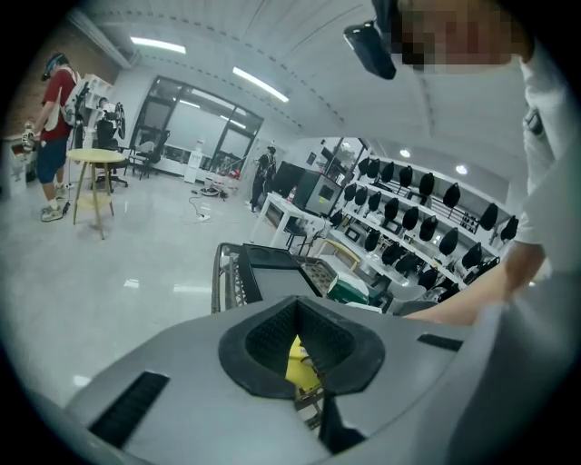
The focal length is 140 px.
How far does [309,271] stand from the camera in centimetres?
66.6

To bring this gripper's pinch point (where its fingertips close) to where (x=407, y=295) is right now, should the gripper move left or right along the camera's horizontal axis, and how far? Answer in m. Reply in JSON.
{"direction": "right", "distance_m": 1.162}

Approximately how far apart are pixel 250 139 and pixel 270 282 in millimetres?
4609

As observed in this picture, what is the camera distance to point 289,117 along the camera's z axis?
3535 millimetres

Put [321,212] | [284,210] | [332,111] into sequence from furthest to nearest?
[332,111]
[321,212]
[284,210]

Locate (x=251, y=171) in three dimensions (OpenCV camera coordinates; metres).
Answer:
(-1.207, -1.696, 3.633)

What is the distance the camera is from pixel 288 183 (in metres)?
1.80

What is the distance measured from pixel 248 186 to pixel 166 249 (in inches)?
123.60

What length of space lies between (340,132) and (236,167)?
10.438 feet

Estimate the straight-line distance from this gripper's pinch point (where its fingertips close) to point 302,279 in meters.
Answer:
0.37

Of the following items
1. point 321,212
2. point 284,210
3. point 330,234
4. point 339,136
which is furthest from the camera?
point 339,136

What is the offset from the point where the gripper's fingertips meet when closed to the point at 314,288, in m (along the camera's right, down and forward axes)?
(0.062, 0.138, 0.315)

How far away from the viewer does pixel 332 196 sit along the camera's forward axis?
1646mm

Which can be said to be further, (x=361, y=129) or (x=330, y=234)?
(x=361, y=129)

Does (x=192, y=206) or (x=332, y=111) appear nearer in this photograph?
(x=192, y=206)

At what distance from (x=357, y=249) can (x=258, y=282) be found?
1.58m

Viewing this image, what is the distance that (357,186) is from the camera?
1749 millimetres

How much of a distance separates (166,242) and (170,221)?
0.47 metres

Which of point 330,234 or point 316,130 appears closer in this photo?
point 330,234

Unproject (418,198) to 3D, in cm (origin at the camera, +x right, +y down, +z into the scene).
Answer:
(144.6, -37.0, 123.4)

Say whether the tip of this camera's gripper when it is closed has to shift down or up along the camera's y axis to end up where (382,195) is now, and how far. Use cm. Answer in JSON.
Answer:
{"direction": "up", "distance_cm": 48.4}

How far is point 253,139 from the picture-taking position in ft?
12.15

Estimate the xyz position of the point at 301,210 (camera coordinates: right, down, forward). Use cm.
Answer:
(10.1, -23.4, 157.0)

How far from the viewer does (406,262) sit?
1.11 meters

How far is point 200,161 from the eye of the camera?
9.515 feet

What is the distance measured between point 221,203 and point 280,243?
164.3cm

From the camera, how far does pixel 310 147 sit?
460.1 cm
